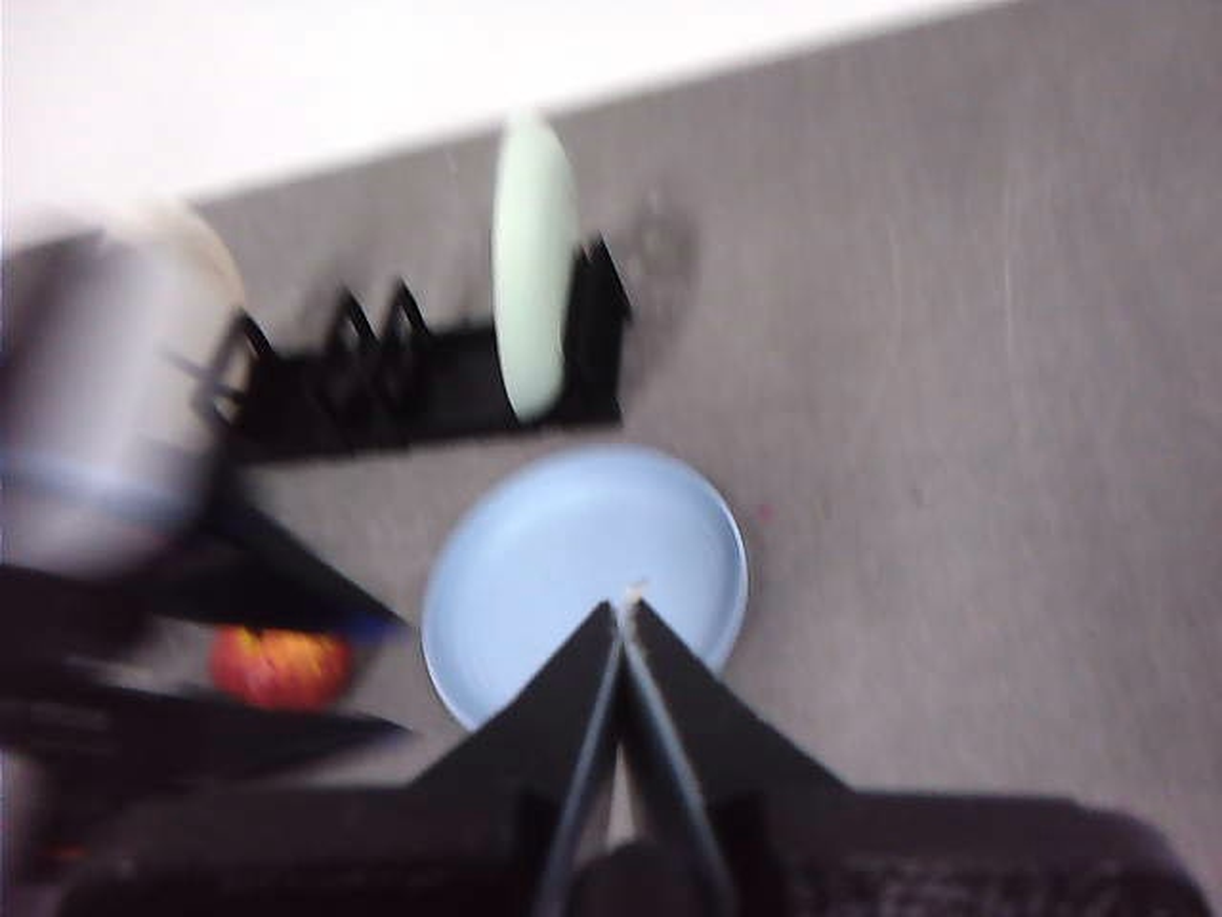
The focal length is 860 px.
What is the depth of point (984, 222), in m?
0.60
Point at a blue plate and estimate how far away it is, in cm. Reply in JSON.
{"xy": [596, 524], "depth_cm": 55.5}
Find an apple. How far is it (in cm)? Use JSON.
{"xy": [277, 669], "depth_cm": 49.3}
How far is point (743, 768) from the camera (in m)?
0.08
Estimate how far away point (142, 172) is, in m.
0.96
